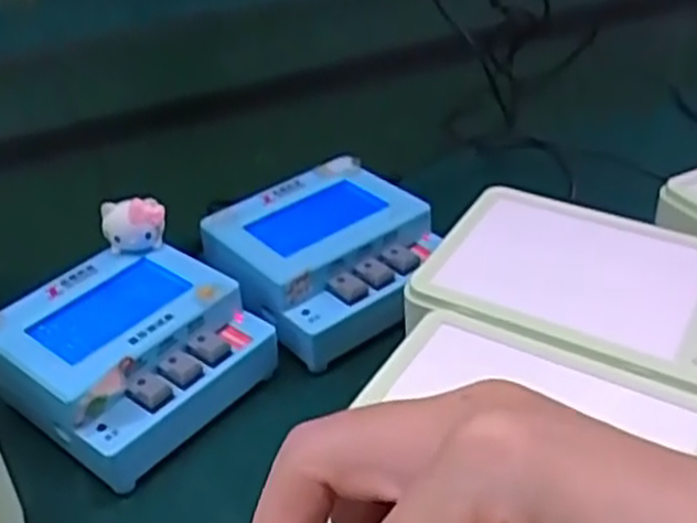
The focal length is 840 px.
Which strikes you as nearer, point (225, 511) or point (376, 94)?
point (225, 511)

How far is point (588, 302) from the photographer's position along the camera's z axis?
44.5cm

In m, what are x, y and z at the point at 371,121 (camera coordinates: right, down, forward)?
(0.020, -0.122, 0.735)

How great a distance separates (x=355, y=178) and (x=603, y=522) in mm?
331

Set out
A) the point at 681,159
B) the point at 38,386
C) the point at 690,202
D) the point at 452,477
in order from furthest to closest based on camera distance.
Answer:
1. the point at 681,159
2. the point at 690,202
3. the point at 38,386
4. the point at 452,477

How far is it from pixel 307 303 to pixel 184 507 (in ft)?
0.364

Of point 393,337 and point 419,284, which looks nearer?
point 419,284

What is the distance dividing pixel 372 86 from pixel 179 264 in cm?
37.8

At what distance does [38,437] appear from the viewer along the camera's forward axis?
37.4 centimetres

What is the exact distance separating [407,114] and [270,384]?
0.377 metres

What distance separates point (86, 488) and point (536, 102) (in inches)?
23.16

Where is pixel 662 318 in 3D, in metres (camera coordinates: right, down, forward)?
(0.160, 0.029, 0.434)

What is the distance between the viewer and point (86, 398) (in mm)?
336

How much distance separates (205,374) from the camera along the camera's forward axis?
0.371 m

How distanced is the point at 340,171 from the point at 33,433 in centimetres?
21.8

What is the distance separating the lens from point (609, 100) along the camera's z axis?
0.847 metres

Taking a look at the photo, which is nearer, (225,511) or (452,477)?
(452,477)

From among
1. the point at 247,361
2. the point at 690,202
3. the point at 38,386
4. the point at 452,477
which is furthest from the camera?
the point at 690,202

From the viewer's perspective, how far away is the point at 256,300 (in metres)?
0.416

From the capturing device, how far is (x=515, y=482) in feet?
0.507

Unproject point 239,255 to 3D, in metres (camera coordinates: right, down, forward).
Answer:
(-0.055, -0.003, 0.420)

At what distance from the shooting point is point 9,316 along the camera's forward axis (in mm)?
381

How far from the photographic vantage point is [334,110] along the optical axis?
2.431 feet
